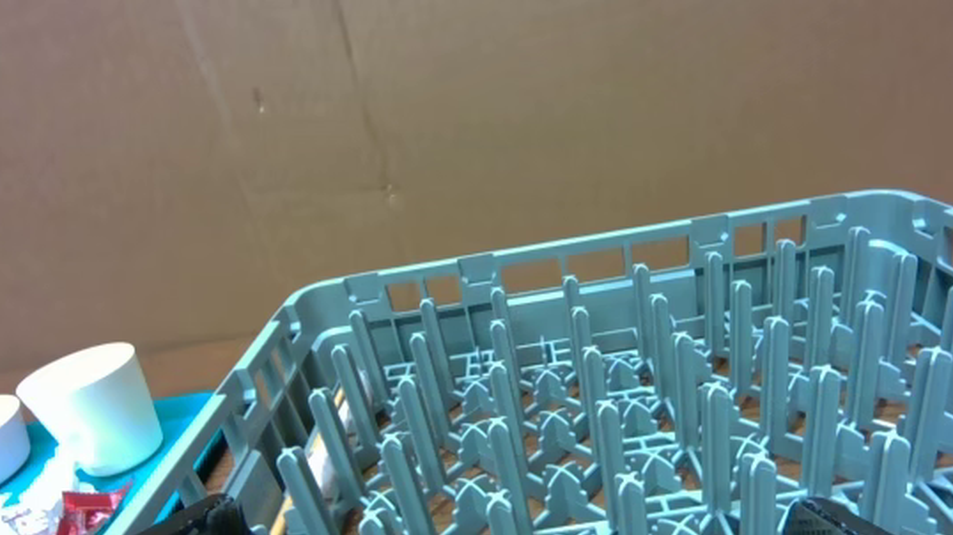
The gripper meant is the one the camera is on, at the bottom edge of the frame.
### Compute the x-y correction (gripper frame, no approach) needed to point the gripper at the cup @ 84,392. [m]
0.290 meters to the left, then 0.134 meters down

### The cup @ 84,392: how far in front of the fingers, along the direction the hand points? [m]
0.252 meters

